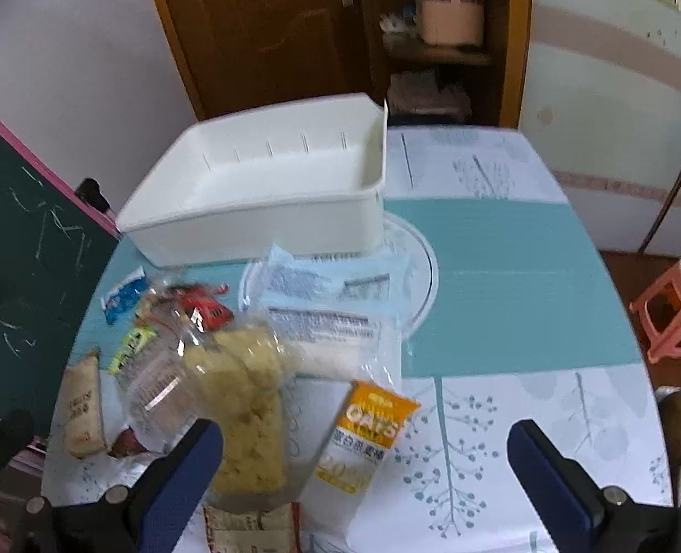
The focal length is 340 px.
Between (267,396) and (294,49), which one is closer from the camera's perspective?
(267,396)

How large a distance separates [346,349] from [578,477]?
0.209 m

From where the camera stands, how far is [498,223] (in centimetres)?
35.7

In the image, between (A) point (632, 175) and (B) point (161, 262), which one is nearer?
(B) point (161, 262)

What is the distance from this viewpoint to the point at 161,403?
23.7 cm

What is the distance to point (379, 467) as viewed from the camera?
0.718ft

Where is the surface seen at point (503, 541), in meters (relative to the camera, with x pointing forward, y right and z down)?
(0.163, 0.113, 0.182)

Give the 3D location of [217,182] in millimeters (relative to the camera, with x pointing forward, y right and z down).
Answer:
(511, -197, -156)

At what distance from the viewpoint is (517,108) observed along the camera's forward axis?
0.754m

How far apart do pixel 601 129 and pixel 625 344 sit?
2.904 feet

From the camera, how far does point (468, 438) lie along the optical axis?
22.0 centimetres

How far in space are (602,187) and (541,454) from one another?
123.3 cm

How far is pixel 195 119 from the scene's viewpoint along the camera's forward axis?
1.474 m

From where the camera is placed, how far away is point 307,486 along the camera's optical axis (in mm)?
202

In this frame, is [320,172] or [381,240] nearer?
[381,240]

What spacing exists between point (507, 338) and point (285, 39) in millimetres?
1486

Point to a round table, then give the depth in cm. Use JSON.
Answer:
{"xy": [502, 297], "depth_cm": 29.5}

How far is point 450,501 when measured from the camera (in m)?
0.193
